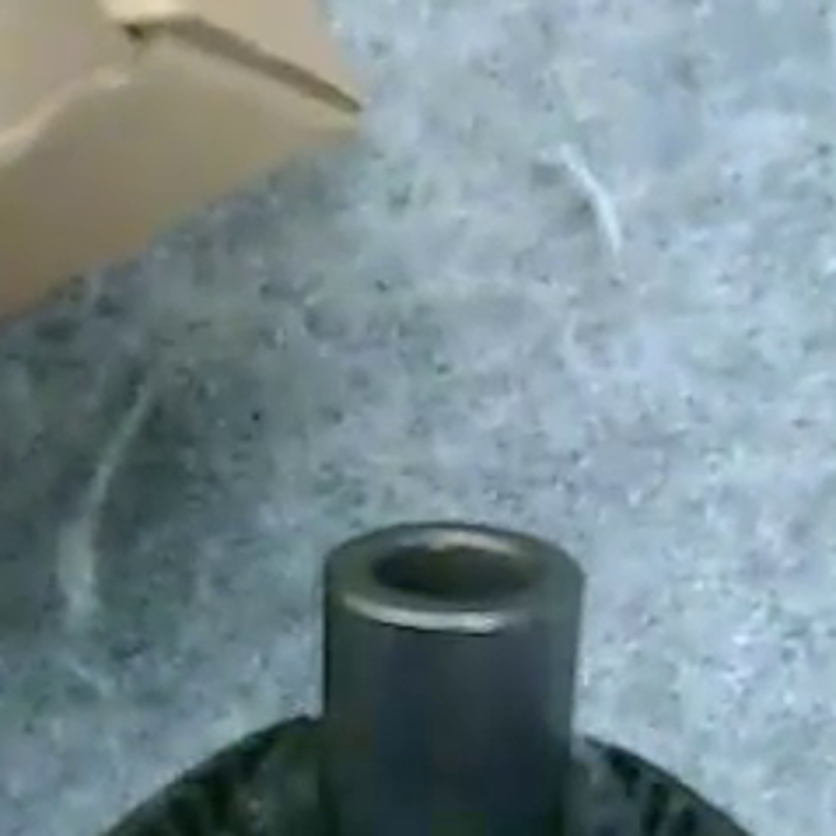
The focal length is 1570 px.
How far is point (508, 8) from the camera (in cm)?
15.2
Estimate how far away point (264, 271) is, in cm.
16.0
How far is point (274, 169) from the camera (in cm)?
15.7
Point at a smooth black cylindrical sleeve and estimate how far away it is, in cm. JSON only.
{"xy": [452, 624], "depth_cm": 10.8}
